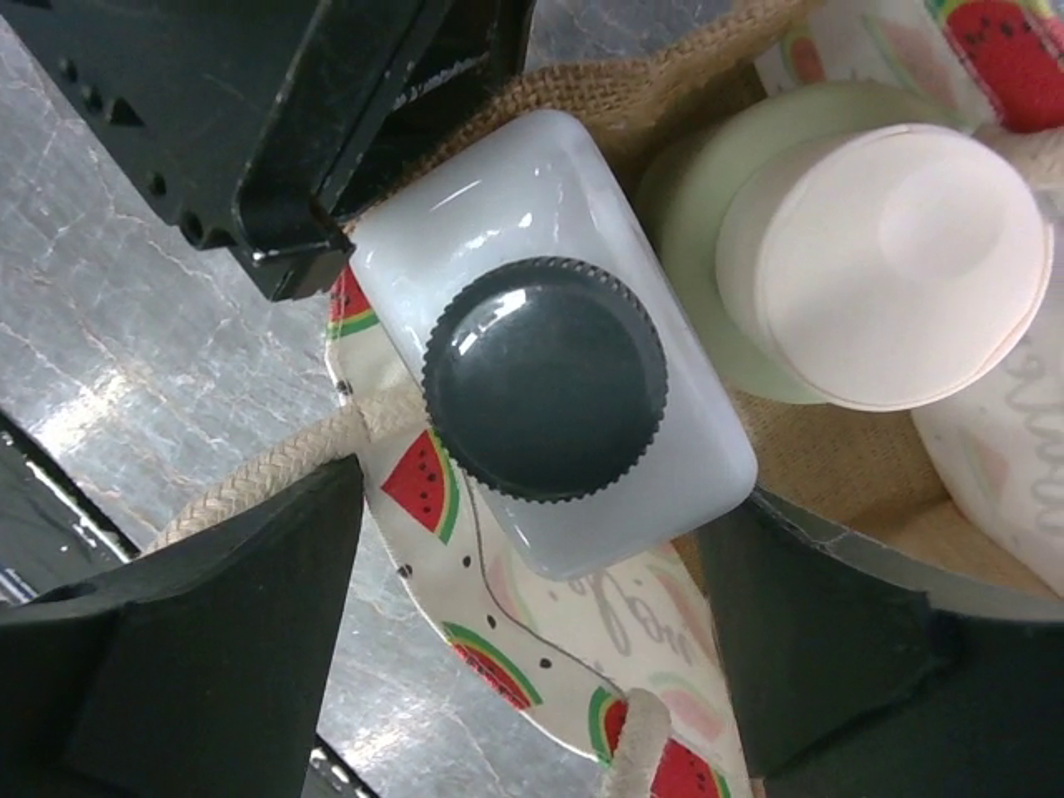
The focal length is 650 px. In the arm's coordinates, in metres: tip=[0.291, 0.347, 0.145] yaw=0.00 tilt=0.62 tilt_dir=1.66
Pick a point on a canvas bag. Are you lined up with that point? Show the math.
Canvas bag: pixel (600, 647)
Going straight down, the gripper lands at: (546, 356)
Gap right in the picture ~ 0.020 m
Gap up in the picture ~ -0.062 m
Picture right, in the arm's axes = (cos(yaw), sin(yaw)) = (cos(0.00), sin(0.00)) = (1.000, 0.000)
Picture up, in the arm's axes = (-sin(yaw), cos(yaw)) = (0.000, 1.000)
Move = gap right * picture right + gap up * picture up = 0.020 * (1.000, 0.000) + (-0.062) * (0.000, 1.000) = (0.020, -0.062) m
New position = tip + move = (0.291, 0.347) + (0.020, -0.062) = (0.311, 0.285) m
Distance to move = sqrt(0.020**2 + (-0.062)**2) = 0.065 m
Lined up (within 0.02 m)? 0.065 >= 0.02, so no
